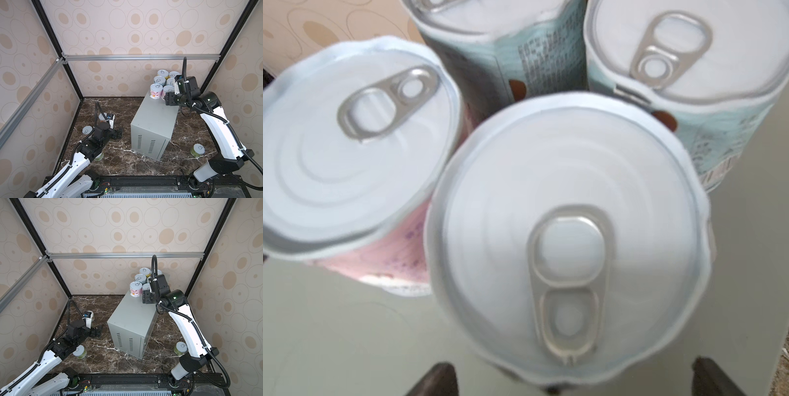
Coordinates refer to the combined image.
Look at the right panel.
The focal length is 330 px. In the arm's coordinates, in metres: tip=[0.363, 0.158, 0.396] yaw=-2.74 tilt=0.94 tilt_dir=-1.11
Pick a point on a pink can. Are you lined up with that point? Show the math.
Pink can: pixel (343, 147)
Where the gripper would land if lowered vertically: (570, 378)
Offset right in the picture ≈ -0.069 m
Offset up in the picture ≈ 0.061 m
Picture right, in the arm's axes = (cos(yaw), sin(yaw)) = (cos(-2.74), sin(-2.74)) = (-0.920, -0.391)
Picture up, in the arm's axes = (-sin(yaw), cos(yaw)) = (0.391, -0.920)
Move = offset right × picture right + offset up × picture up = -0.069 × (-0.920, -0.391) + 0.061 × (0.391, -0.920) = (0.087, -0.029) m
Target = tip + move = (0.363, 0.158) + (0.087, -0.029) = (0.450, 0.129) m
Distance to move = √(0.087² + (-0.029)²) = 0.092 m
Lined up (within 0.02 m)? 0.092 ≥ 0.02, so no
